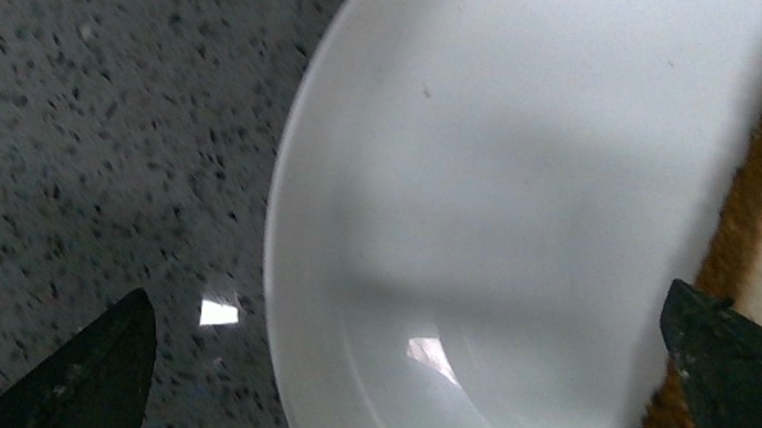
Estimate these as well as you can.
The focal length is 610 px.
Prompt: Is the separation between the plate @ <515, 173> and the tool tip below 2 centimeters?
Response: no

